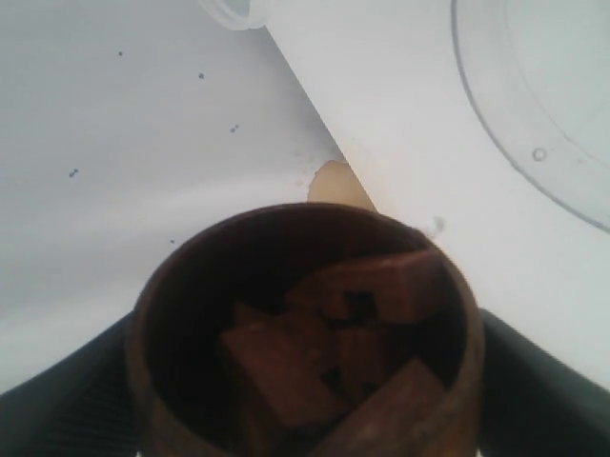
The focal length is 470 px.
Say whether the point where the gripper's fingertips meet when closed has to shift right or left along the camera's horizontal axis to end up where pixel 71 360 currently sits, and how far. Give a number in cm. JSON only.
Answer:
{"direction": "left", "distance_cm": 4.5}

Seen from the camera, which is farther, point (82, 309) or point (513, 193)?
point (82, 309)

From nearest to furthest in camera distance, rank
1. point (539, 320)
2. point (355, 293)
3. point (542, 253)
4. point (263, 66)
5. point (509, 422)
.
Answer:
point (509, 422) < point (355, 293) < point (542, 253) < point (539, 320) < point (263, 66)

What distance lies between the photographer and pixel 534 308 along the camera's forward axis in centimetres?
41.6

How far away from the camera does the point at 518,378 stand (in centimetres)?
8.8

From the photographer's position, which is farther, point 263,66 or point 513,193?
point 263,66

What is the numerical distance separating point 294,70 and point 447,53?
0.28m

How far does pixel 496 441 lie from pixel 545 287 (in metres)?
0.33

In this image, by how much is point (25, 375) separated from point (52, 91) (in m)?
0.30

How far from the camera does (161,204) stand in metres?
0.53

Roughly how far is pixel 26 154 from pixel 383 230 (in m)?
0.49

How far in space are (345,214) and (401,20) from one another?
0.909ft

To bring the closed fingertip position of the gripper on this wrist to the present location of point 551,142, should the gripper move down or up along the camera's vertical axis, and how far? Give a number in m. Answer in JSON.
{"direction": "up", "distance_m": 0.049}

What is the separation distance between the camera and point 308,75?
1.794 feet

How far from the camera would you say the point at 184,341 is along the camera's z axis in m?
0.11

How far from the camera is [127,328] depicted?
9.7 centimetres

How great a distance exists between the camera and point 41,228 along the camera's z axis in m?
0.49

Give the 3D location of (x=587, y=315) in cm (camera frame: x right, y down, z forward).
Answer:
(21.4, 8.2, 35.9)

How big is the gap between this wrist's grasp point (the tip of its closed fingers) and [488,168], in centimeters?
28.3

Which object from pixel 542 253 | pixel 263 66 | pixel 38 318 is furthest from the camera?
pixel 263 66

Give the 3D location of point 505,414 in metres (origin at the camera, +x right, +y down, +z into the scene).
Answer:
(0.040, 0.041, 0.093)

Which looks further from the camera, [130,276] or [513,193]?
[130,276]

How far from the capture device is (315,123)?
591 mm

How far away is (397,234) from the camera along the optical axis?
0.367 feet

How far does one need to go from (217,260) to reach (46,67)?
0.48 meters

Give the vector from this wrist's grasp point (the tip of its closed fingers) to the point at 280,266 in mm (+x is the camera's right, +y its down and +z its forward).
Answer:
(-8, -17, 3)

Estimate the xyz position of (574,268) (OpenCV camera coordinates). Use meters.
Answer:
(0.195, 0.044, 0.343)
